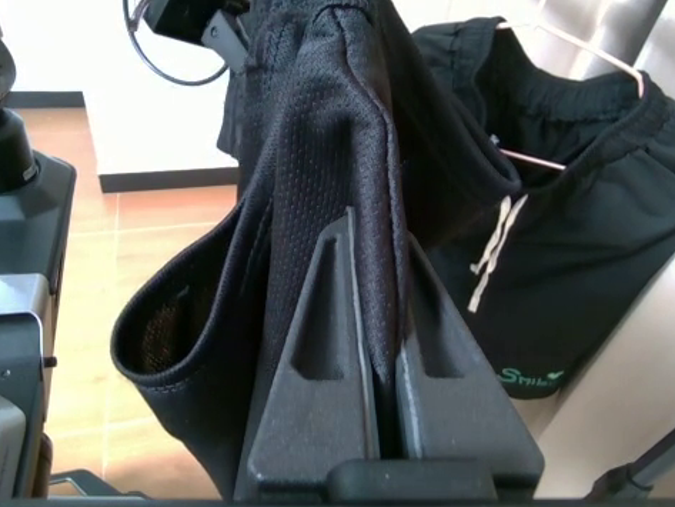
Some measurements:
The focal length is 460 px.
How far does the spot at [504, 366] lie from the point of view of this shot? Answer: 640 millimeters.
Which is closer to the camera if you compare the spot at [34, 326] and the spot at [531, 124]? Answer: The spot at [34, 326].
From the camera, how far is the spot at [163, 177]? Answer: 1791 millimeters.
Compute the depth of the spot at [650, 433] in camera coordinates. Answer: 594 millimeters.
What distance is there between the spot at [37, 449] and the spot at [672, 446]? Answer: 489 millimeters.
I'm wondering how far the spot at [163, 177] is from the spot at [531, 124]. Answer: 1582 millimeters.
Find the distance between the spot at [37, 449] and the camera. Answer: 355 millimeters.
